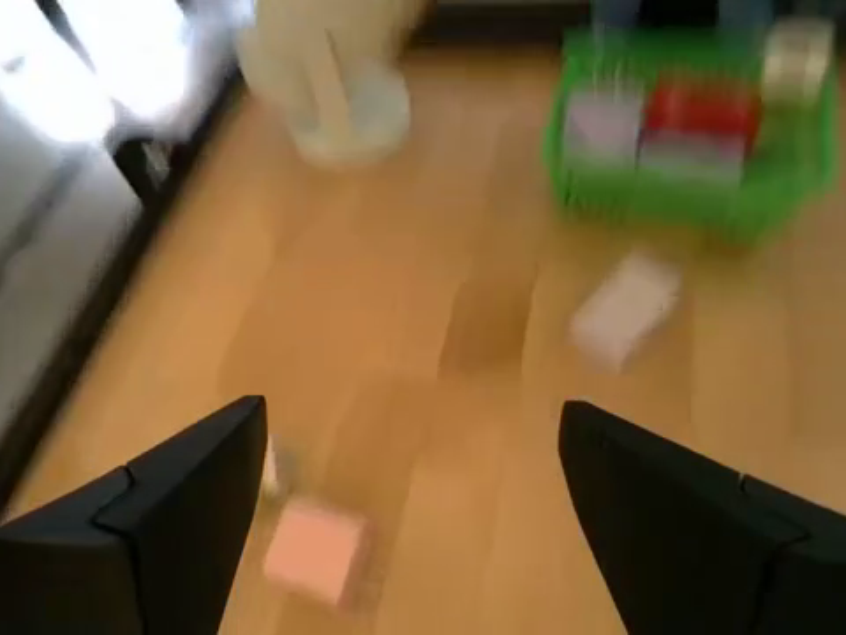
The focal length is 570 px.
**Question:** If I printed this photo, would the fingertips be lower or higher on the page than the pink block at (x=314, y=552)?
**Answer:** The fingertips are higher in the photo.

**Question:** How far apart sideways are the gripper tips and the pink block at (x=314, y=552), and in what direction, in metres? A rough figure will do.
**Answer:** Close to 0.03 m left.

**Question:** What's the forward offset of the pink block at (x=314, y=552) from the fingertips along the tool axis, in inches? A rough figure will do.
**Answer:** 5 in along the approach axis.

